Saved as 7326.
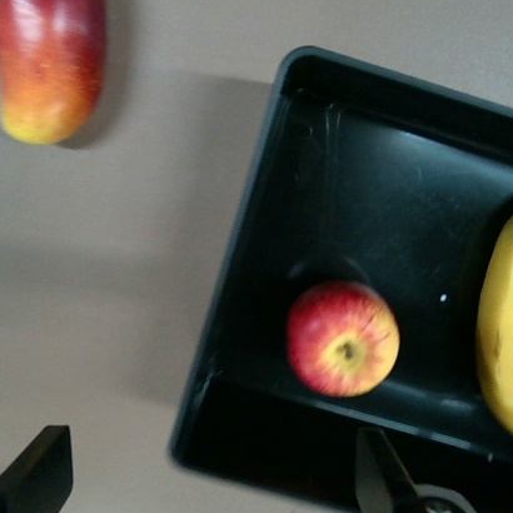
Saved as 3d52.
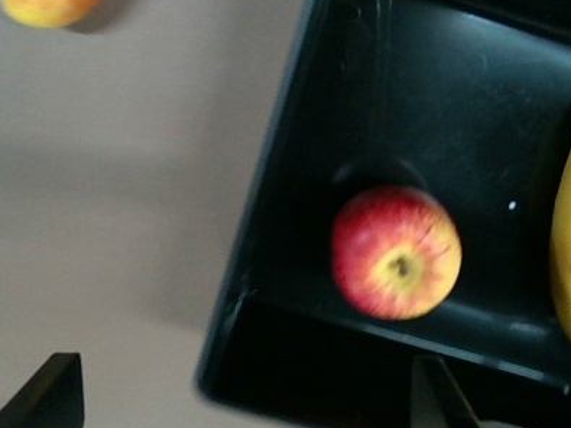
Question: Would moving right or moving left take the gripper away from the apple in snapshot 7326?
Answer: left

